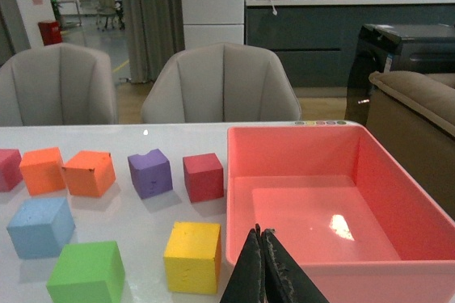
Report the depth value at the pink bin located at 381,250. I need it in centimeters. 44.8 cm
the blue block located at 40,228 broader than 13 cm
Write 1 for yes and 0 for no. 0
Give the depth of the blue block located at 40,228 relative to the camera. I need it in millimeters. 426 mm
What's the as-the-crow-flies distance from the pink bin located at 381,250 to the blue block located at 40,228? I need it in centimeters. 46.8 cm
